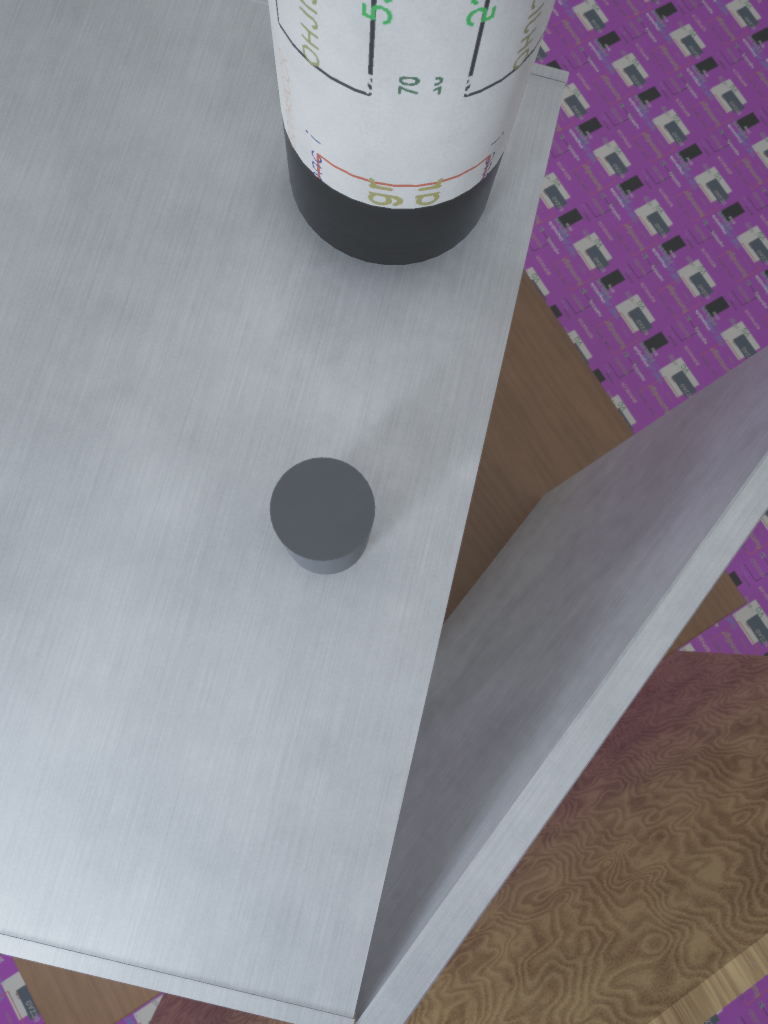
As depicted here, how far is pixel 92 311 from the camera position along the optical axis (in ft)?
0.92

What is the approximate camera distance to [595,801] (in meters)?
0.80

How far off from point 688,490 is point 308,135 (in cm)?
24.2

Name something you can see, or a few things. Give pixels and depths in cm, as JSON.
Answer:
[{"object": "cylinder", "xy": [323, 514], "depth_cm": 21.7}]

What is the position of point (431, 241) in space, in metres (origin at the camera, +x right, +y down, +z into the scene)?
(0.019, -0.110, 0.279)

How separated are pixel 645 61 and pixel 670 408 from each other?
931mm

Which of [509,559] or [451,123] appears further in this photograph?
[509,559]

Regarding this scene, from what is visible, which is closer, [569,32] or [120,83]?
[120,83]

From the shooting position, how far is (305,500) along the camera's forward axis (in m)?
0.22

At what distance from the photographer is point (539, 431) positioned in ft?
2.93

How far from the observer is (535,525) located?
29.39 inches

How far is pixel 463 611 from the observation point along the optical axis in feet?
2.50

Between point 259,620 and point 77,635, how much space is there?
0.07 metres

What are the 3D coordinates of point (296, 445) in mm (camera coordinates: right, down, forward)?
(-35, -27, 276)

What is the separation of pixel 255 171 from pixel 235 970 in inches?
12.31

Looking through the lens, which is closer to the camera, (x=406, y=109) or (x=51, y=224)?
(x=406, y=109)

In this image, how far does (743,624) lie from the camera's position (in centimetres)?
153.8

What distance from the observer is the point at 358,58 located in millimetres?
190
